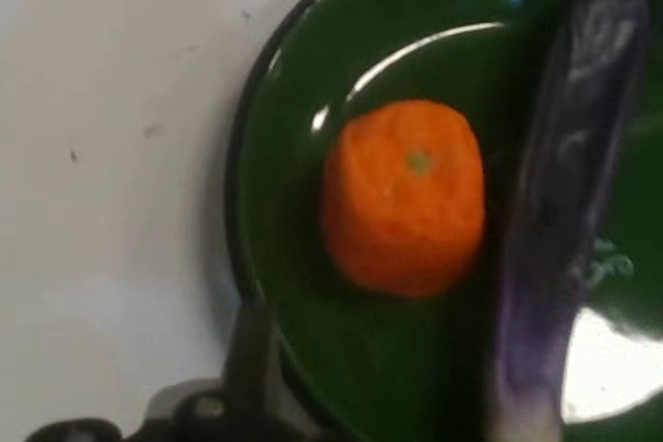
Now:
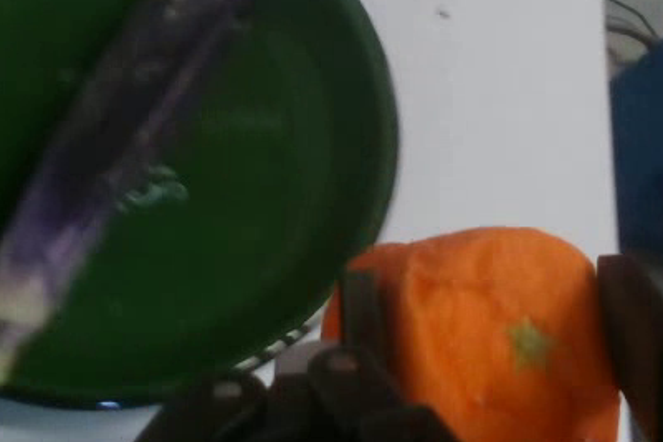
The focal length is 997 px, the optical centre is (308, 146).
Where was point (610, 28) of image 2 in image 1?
out of view
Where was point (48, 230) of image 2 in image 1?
[535, 347]
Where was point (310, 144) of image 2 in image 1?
out of view
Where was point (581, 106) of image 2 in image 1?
out of view
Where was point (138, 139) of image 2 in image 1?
[587, 223]
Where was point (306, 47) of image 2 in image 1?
out of view
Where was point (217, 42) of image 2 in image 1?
[633, 94]
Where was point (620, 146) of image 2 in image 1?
out of view
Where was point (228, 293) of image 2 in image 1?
out of view
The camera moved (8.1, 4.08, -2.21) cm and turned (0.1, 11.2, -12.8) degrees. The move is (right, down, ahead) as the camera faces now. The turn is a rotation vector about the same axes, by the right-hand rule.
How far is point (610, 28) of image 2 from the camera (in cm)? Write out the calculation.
Match in image 1: out of view, so can't triangulate
Estimated depth ≈ 123.6 cm
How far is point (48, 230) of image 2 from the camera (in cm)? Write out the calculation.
Match in image 1: (535, 347)
Lens distortion: small
Without the rotation = (535, 347) rotated by (-0.1, -11.2, 12.8) degrees = (289, 368)
Parallax in x = 289 - 48 = 241 px
Pixels from centre = 289 - 308 = -19 px
Depth = (focal length × move right - pixels from centre × move ahead) / parallax = (997 × 8.1 - (-19) × (-2.21)) / 241 = (8075.7 - 41.99) / 241 = 8033.71 / 241 = 33.3 cm
